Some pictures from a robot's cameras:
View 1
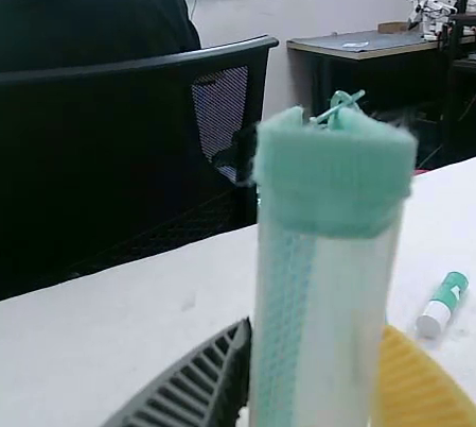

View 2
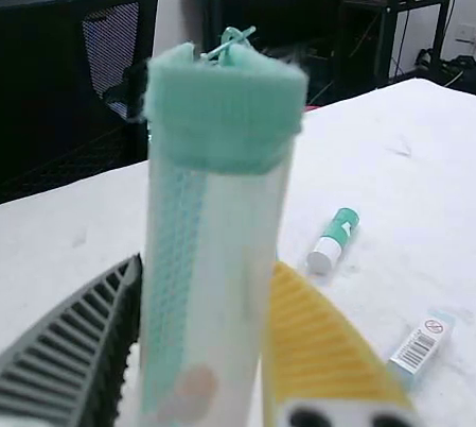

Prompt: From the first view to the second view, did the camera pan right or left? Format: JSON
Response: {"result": "right"}

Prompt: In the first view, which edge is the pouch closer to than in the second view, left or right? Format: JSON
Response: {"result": "right"}

